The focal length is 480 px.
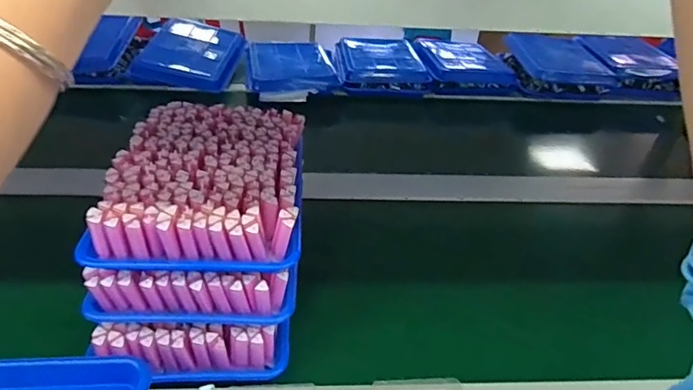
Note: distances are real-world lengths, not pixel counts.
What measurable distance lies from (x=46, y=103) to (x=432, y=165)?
1.307 metres

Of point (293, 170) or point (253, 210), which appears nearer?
point (253, 210)

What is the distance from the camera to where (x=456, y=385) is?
0.599 m

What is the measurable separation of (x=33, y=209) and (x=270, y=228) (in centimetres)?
53.1

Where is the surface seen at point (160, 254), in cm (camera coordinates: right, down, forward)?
(-21.0, 6.8, 54.6)

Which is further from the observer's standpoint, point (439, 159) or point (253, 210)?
point (439, 159)

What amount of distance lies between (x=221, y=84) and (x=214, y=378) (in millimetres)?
892

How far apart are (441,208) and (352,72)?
21.56 inches

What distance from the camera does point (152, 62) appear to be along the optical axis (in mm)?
1340

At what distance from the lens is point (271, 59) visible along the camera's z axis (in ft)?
4.397

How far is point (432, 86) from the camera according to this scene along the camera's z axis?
4.370 feet

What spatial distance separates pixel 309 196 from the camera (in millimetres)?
937

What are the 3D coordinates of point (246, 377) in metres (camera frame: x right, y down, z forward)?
(-0.126, 0.230, 0.610)

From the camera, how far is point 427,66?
1.344m

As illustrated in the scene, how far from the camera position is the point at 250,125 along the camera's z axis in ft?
2.351

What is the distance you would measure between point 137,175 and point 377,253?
19.15 inches

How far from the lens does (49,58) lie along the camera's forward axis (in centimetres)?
22.1

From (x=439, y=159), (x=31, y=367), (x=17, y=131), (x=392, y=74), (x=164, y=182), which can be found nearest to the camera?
(x=17, y=131)

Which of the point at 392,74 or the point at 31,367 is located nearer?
the point at 31,367

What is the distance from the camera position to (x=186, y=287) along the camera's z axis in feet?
1.841

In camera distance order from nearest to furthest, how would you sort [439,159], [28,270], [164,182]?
[164,182] → [28,270] → [439,159]

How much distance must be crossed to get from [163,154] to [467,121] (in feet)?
3.208

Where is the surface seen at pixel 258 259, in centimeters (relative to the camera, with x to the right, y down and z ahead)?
(-10.2, 7.4, 55.8)
